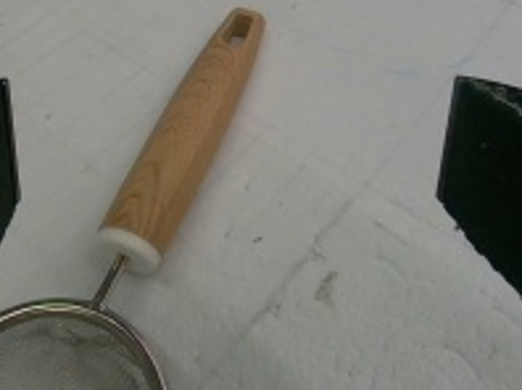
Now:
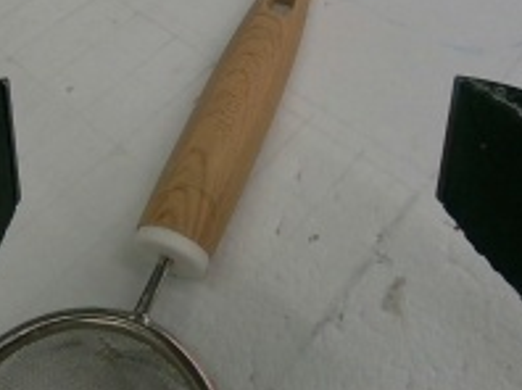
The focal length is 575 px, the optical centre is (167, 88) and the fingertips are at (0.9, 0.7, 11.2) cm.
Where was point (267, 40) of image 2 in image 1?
[220, 68]
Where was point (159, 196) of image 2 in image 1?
[117, 203]
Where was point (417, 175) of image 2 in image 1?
[353, 183]
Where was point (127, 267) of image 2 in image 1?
[90, 266]
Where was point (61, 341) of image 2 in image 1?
[30, 328]
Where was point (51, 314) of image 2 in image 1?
[22, 305]
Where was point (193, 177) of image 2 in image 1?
[147, 186]
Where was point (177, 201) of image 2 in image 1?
[132, 207]
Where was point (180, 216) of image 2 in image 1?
[134, 219]
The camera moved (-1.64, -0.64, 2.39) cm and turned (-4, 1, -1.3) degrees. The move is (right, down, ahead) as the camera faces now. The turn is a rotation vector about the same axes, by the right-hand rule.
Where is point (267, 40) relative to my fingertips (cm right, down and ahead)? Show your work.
Match in image 1: (220, 68)
Lens distortion: small
Corrected for the turn = (220, 68) rotated by (4, -1, 1.3) degrees = (211, 29)
Shift in x = 211 - 267 = -56 px
Pixels from centre = 211 - 167 = 44 px
Depth = (focal length * move right - pixels from centre * move ahead) / shift = (575 * (-1.64) - 44 * 2.39) / (-56) = (-943 - 105.16) / (-56) = -1048.16 / (-56) = 18.7 cm
Right of the camera = (x - centre x) * depth / focal length = (267 - 167) * 18.7 / 575 = 3.3 cm
Down from the camera = (y - centre y) * depth / focal length = (40 - 88) * 18.7 / 575 = -1.6 cm
From the fingertips = (right, down, depth) - fingertips = (3.3, -1.6, 18.7) - (0.9, 0.7, 11.2) = (2.4, -2.3, 7.5) cm
Between the fingers? no
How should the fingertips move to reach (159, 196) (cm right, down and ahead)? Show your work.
Match in image 1: (117, 203)
Lens distortion: small
Corrected for the turn = (117, 203) rotated by (4, -1, 1.3) degrees = (105, 161)
Shift in x = 105 - 159 = -54 px
Pixels from centre = 105 - 167 = -62 px
Depth = (focal length * move right - pixels from centre * move ahead) / shift = (575 * (-1.64) - (-62) * 2.39) / (-54) = (-943 - (-148.18)) / (-54) = -794.82 / (-54) = 14.7 cm
Right of the camera = (x - centre x) * depth / focal length = (159 - 167) * 14.7 / 575 = -0.2 cm
Down from the camera = (y - centre y) * depth / focal length = (196 - 88) * 14.7 / 575 = 2.8 cm
From the fingertips = (right, down, depth) - fingertips = (-0.2, 2.8, 14.7) - (0.9, 0.7, 11.2) = (-1.1, 2.1, 3.5) cm
Between the fingers? no
